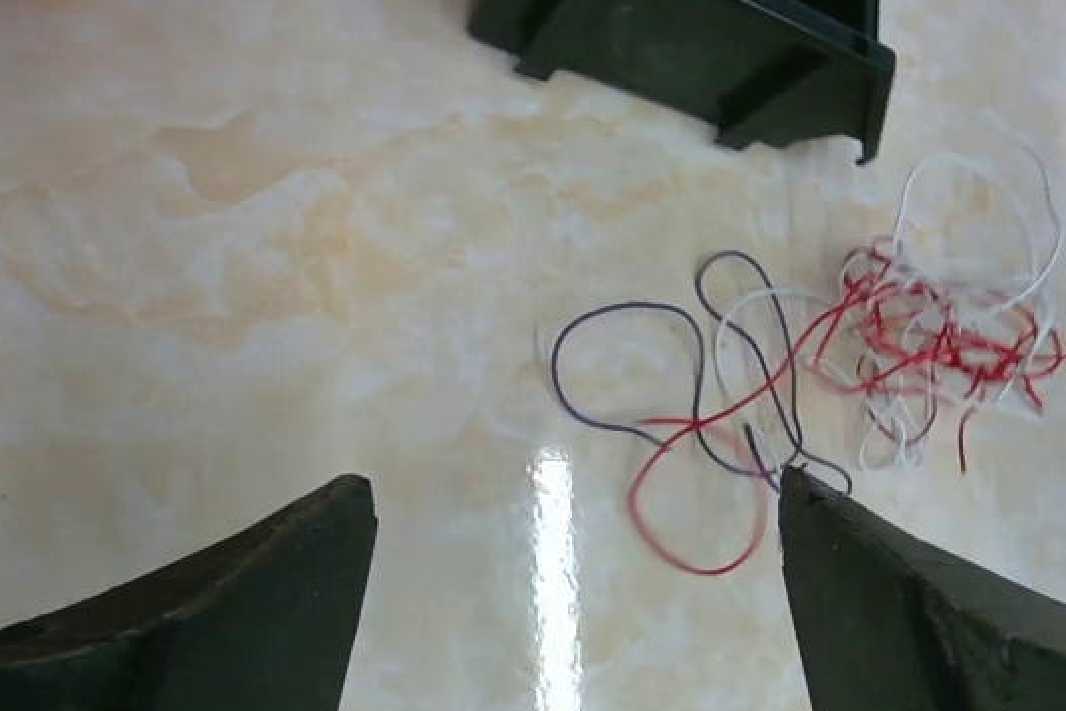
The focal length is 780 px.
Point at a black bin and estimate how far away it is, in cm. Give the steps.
Position in the image: (737, 22)
Edge pixels: (479, 38), (876, 38)
Apparent span = 876 − 479 = 397 px
Real span ≈ 13.8 cm
Depth = focal length × real span ÷ apparent span = 780 × 13.8 ÷ 397 = 27.1 cm
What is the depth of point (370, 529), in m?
0.148
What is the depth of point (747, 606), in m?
0.305
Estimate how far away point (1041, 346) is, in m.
0.394
